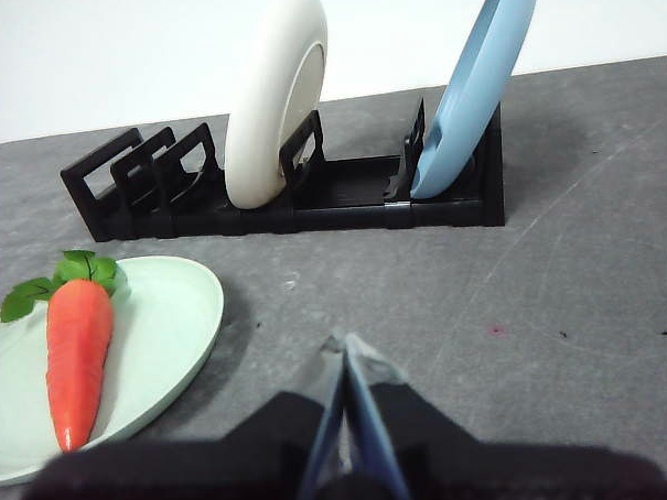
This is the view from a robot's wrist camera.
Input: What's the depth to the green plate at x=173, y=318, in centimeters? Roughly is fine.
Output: About 37 centimeters.
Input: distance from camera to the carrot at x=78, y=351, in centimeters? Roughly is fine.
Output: Approximately 31 centimeters.
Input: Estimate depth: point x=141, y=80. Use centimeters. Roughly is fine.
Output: Depth: 83 centimeters.
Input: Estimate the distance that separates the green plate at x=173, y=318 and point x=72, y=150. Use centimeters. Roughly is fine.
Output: Around 58 centimeters, point to point.
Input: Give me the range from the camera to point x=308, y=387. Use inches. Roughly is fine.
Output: The camera is 4 inches from point x=308, y=387.
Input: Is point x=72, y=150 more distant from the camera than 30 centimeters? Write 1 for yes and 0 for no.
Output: 1
